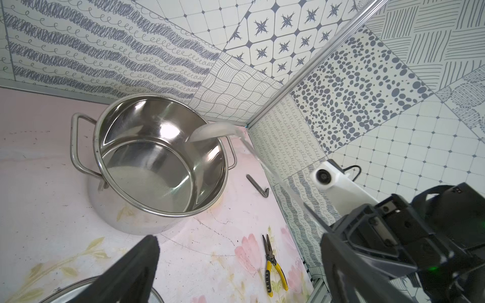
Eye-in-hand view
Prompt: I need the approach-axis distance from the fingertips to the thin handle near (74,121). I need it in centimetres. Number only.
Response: 17.7

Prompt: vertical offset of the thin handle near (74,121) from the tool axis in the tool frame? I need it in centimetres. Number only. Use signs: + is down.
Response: -0.7

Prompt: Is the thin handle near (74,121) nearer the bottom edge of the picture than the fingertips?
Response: no

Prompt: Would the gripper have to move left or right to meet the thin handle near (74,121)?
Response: left

